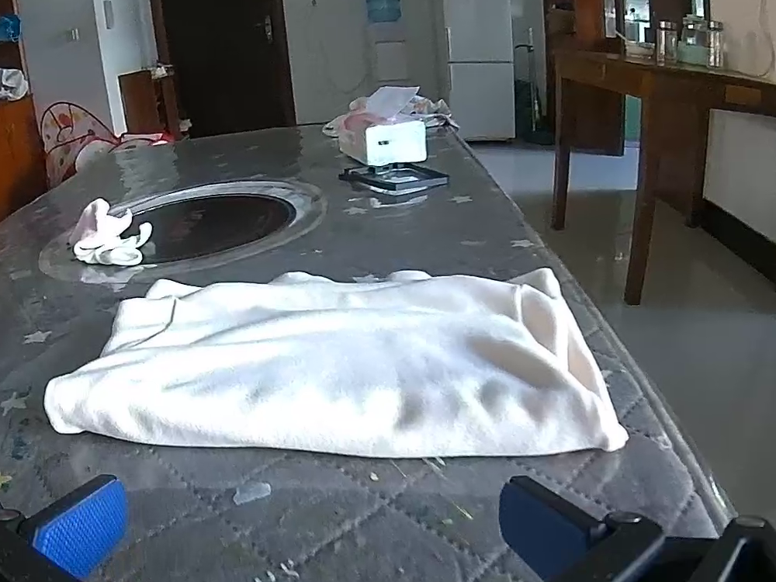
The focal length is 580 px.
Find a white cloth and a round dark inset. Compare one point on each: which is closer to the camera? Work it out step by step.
White cloth: at (410, 365), depth ≈ 28.4 cm
Round dark inset: at (202, 225), depth ≈ 60.8 cm
Comparison: 28.4 < 60.8
Answer: white cloth
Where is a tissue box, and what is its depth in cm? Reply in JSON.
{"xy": [396, 141], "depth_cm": 71.7}
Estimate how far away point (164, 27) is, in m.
4.077
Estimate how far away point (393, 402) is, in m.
0.258
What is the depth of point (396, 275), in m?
0.374
